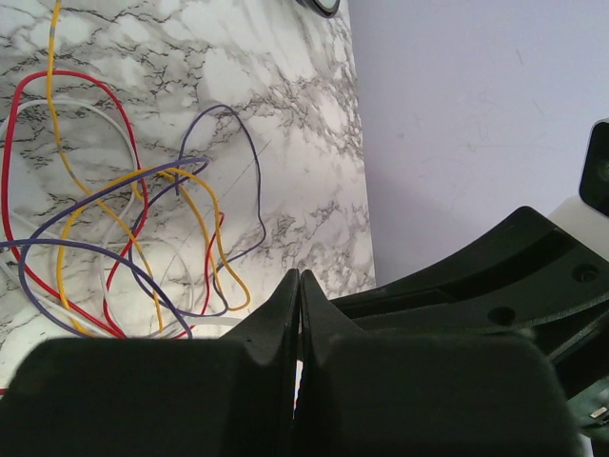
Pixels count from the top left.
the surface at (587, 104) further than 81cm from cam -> No.
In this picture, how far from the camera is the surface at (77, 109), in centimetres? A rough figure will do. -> 18cm or so.
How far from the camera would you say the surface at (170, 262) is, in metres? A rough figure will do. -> Approximately 0.23m.
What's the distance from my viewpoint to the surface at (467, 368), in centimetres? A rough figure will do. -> I'd say 3cm.
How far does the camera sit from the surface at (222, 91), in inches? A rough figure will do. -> Maybe 11in.
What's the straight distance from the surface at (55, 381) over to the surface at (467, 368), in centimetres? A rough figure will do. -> Roughly 4cm.
